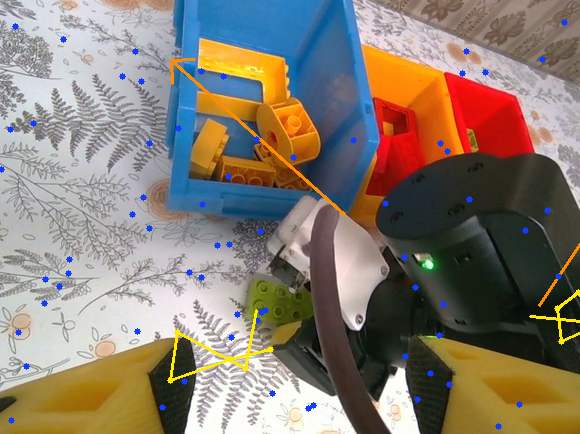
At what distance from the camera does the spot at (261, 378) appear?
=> 296 millimeters.
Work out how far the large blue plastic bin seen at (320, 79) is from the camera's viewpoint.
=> 371 millimeters.
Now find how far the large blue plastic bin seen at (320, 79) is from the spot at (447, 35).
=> 365 millimeters.
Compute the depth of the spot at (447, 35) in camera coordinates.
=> 604 millimeters.
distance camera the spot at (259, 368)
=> 299 millimeters.
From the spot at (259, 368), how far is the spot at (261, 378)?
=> 8 millimeters.
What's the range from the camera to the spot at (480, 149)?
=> 485 millimeters.
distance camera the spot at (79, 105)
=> 326 millimeters.
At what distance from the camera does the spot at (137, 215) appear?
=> 309 millimeters.
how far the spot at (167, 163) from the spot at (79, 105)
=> 91 millimeters.
